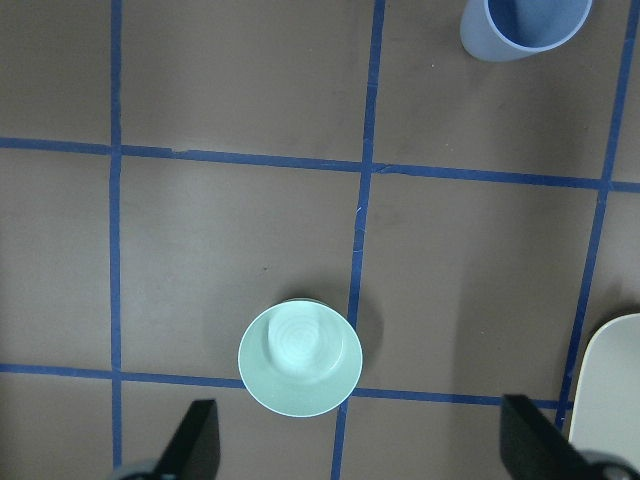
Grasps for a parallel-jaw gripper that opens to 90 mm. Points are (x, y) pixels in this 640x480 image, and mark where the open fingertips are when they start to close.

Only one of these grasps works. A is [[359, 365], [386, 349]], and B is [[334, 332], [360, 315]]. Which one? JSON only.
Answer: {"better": "B", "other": "finger_hits_object"}

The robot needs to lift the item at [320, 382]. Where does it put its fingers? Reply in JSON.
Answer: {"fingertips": [[336, 353], [369, 356]]}

